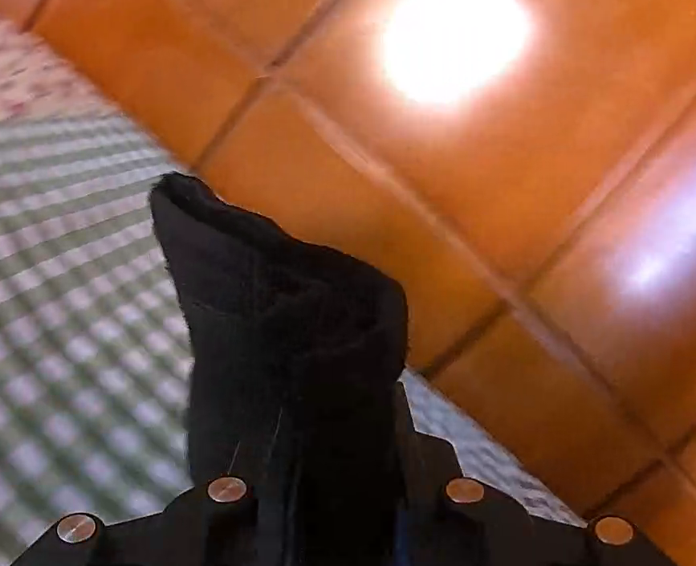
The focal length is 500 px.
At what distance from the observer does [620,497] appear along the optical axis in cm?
64.5

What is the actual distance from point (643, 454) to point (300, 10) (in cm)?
77.4

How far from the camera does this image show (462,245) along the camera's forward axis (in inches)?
22.10

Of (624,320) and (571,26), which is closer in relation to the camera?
(571,26)

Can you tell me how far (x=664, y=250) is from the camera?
20.38 inches

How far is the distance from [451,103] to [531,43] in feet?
0.385

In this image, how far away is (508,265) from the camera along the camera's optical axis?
1.839 ft

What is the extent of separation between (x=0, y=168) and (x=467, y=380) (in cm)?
56.8

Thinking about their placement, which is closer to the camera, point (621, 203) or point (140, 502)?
point (140, 502)

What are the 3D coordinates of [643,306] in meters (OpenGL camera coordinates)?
(0.377, -0.034, -0.546)

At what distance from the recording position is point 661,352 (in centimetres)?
56.1

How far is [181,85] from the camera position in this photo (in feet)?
1.798

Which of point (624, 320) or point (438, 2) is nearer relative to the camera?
point (438, 2)

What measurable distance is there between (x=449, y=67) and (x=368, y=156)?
138 millimetres

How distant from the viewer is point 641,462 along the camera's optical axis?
0.620 m

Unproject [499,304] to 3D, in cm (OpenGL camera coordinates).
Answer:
(18.4, -2.7, -57.7)

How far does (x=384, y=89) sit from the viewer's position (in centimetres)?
51.7

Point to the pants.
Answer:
(284,296)
